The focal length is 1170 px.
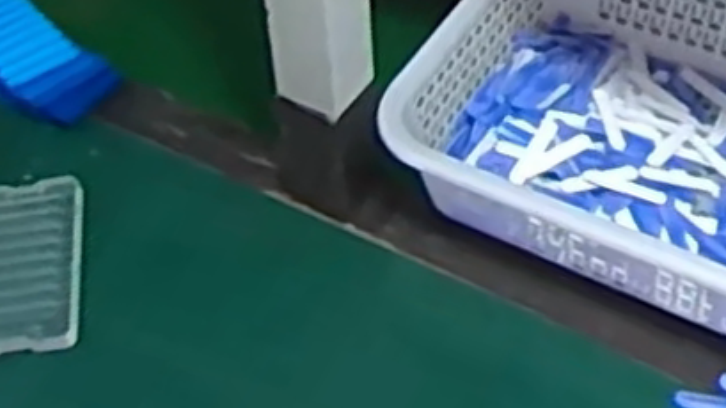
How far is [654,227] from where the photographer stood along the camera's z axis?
0.687 metres

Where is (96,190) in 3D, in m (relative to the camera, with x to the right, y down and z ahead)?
(-0.168, -0.009, 0.743)

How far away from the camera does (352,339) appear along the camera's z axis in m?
0.686

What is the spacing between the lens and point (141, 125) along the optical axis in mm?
784

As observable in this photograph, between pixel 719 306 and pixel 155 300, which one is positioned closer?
pixel 719 306

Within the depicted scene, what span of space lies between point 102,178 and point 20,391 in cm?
15.5

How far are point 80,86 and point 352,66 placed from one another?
0.225 metres

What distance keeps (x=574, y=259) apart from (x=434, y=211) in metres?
0.096

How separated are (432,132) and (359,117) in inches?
2.34

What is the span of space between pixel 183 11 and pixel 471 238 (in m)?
0.454

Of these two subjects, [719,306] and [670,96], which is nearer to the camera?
[719,306]

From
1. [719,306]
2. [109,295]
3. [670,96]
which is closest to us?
[719,306]

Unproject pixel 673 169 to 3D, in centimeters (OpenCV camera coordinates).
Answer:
(19.4, -2.2, 72.3)

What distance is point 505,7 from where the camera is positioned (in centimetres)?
75.8

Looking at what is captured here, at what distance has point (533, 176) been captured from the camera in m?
0.709

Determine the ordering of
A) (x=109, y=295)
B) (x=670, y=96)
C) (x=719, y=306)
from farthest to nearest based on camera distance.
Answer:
(x=670, y=96) > (x=109, y=295) > (x=719, y=306)

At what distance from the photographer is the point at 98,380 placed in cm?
66.4

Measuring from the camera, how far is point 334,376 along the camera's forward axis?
67.5cm

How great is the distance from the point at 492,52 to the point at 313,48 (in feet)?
0.613

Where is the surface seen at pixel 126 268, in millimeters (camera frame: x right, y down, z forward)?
(-142, 39, 710)

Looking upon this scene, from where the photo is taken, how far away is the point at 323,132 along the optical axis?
2.162 feet

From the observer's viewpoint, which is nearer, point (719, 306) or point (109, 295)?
point (719, 306)

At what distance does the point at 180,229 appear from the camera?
73.0cm
